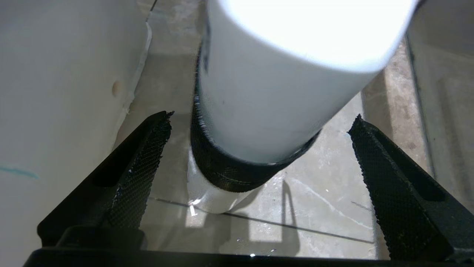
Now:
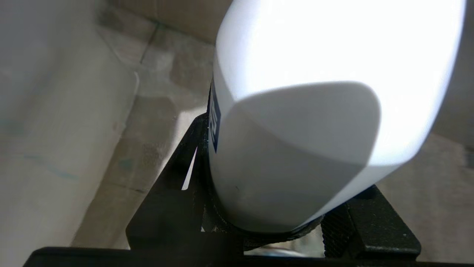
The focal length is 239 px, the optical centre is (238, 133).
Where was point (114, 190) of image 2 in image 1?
hidden
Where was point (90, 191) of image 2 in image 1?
hidden
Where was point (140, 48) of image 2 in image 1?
out of view
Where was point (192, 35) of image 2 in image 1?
out of view
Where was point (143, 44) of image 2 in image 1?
out of view
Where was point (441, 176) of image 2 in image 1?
out of view
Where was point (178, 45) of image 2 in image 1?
out of view
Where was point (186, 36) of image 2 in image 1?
out of view
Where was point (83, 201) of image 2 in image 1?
hidden
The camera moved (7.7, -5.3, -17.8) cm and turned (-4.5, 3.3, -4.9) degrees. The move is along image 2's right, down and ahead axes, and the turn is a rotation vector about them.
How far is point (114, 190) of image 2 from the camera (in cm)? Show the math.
Same point in image 1: hidden, so can't triangulate
Depth by eye ≈ 36.8 cm
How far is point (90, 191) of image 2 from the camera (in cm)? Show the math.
Same point in image 1: hidden, so can't triangulate
Depth by eye ≈ 35.6 cm
